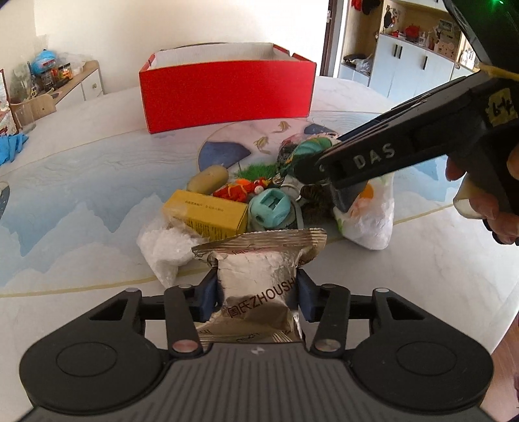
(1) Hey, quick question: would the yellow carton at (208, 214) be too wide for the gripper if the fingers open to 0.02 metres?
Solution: Yep.
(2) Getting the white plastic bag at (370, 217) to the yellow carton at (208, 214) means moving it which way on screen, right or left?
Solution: left
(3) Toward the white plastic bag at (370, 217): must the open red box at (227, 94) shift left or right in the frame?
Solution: right
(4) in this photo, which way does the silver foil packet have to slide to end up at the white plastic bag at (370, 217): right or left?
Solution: right
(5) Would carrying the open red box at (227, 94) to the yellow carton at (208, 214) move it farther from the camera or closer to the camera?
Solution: closer
